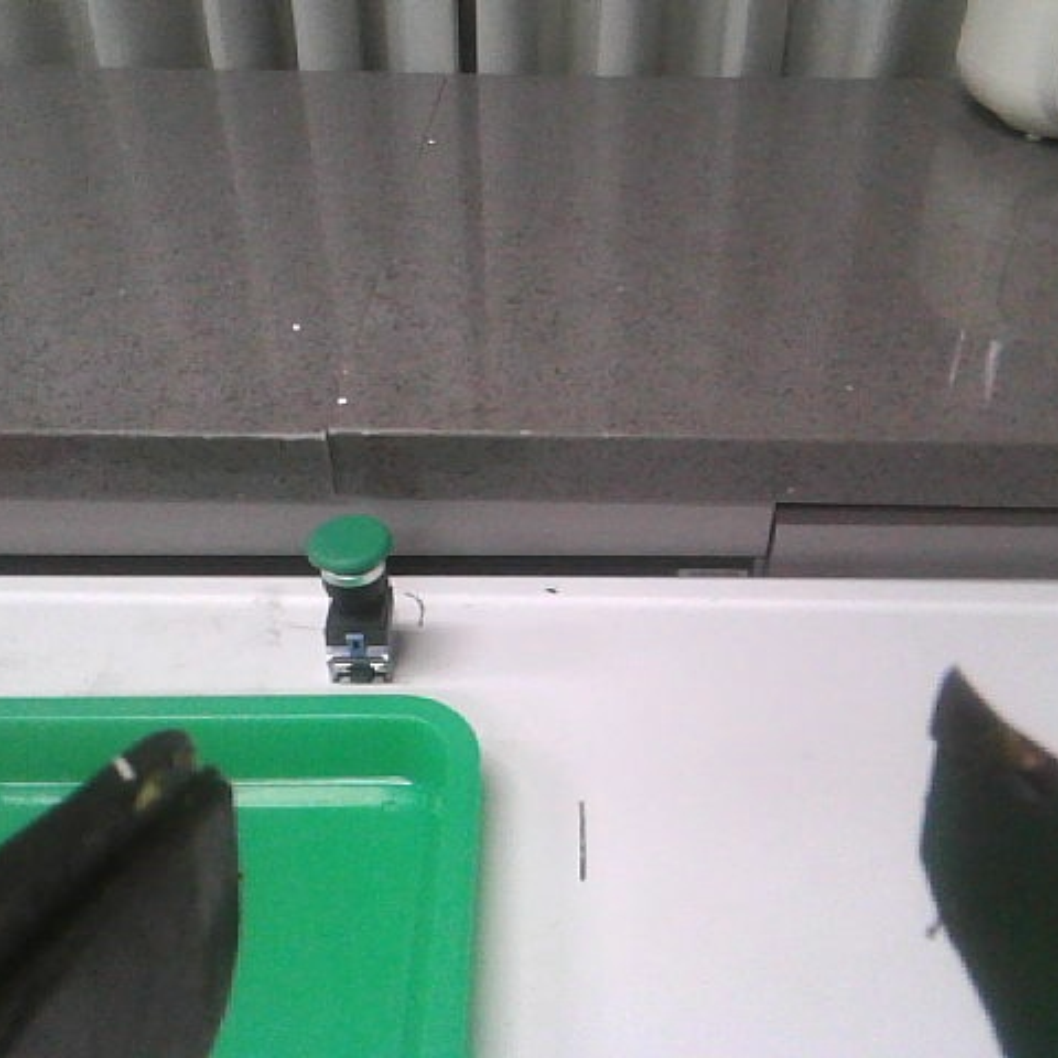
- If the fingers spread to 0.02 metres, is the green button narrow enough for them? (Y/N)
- N
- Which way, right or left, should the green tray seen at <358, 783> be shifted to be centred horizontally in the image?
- right
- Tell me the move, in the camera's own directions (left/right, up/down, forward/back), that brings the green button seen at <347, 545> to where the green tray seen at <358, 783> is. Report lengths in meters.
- right by 0.008 metres; down by 0.102 metres; back by 0.018 metres
